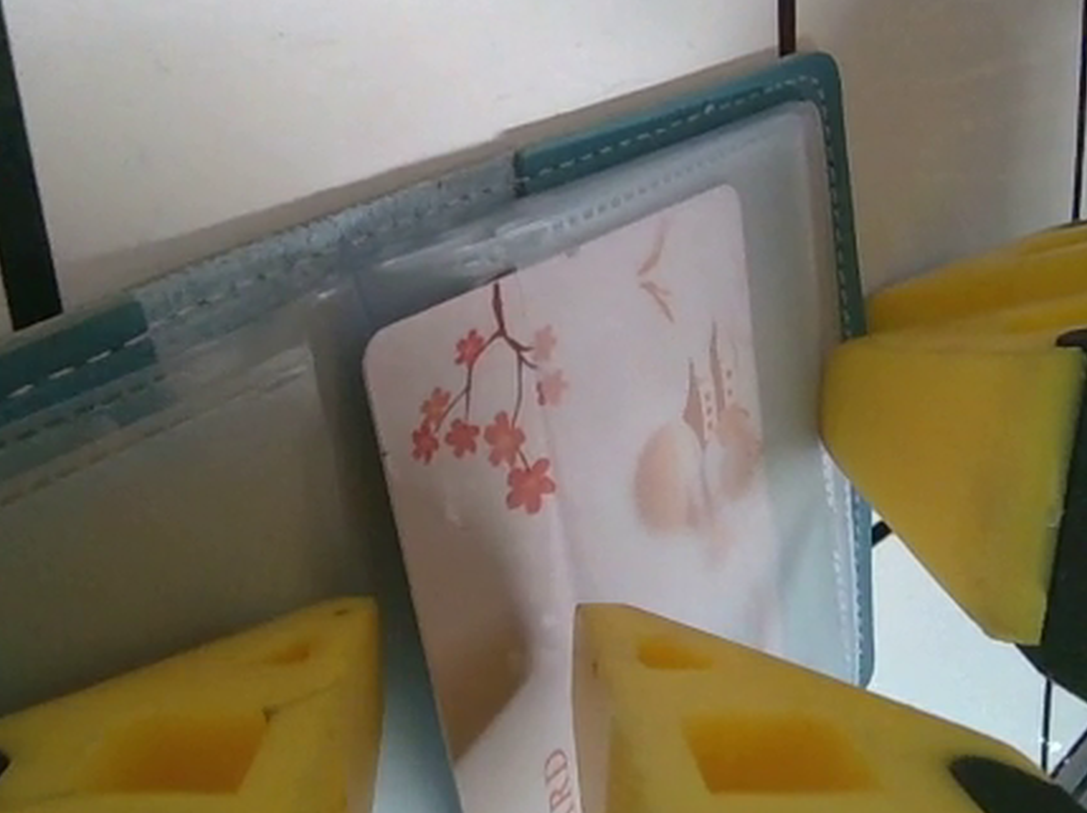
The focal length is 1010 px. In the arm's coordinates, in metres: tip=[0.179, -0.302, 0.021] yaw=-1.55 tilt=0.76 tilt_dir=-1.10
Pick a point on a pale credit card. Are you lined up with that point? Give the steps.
Pale credit card: pixel (596, 406)
Going straight down, the gripper lands at: (447, 630)
Offset right in the picture ≈ 0.021 m
Offset up in the picture ≈ 0.019 m
Picture right, in the arm's axes = (cos(yaw), sin(yaw)) = (cos(-1.55), sin(-1.55)) = (0.021, -1.000)
Picture up, in the arm's axes = (-sin(yaw), cos(yaw)) = (1.000, 0.021)
Move = offset right × picture right + offset up × picture up = 0.021 × (0.021, -1.000) + 0.019 × (1.000, 0.021) = (0.019, -0.021) m
New position = tip + move = (0.179, -0.302) + (0.019, -0.021) = (0.198, -0.323) m
Distance to move = √(0.019² + (-0.021)²) = 0.028 m
Lined up (within 0.02 m)? 0.028 ≥ 0.02, so no
